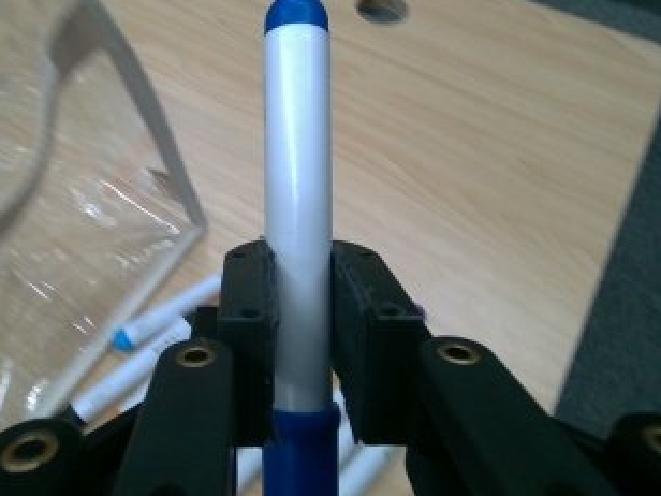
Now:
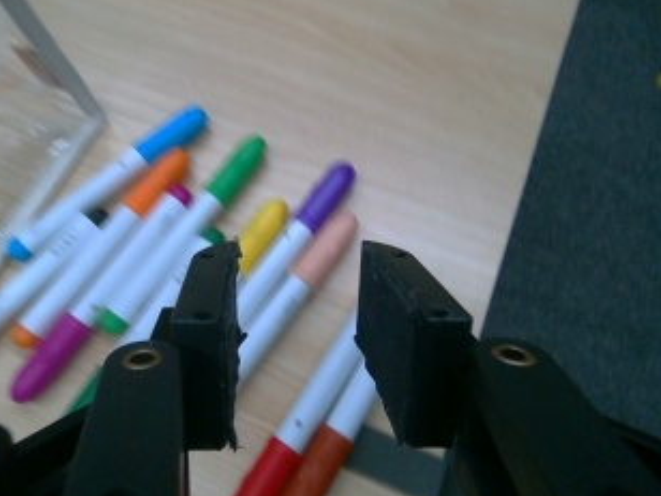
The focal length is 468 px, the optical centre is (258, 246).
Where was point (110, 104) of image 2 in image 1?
[211, 213]
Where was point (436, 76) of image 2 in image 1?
[503, 229]
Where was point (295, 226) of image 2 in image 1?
hidden
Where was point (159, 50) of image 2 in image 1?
[259, 169]
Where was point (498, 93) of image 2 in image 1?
[558, 254]
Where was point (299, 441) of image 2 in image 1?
out of view
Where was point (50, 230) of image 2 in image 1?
[152, 328]
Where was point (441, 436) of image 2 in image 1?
on the gripper
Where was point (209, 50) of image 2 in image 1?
hidden
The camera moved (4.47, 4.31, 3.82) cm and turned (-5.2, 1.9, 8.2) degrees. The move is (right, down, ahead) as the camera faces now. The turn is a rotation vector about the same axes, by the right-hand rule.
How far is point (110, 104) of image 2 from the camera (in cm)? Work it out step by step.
Match in image 1: (211, 213)
Lens distortion: small
With the camera's turn undone = (211, 213) rotated by (5.2, -1.9, -8.2) degrees = (187, 178)
Disparity in x = 187 - 110 = 77 px
Pixels from centre = 187 - 258 = -71 px
Depth = (focal length * move right - pixels from centre * move ahead) / disparity = (468 * 4.47 - (-71) * 3.82) / 77 = (2091.96 - (-271.22)) / 77 = 2363.18 / 77 = 30.7 cm
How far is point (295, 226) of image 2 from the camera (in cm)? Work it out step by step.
Match in image 1: hidden, so can't triangulate
Depth: about 24.7 cm
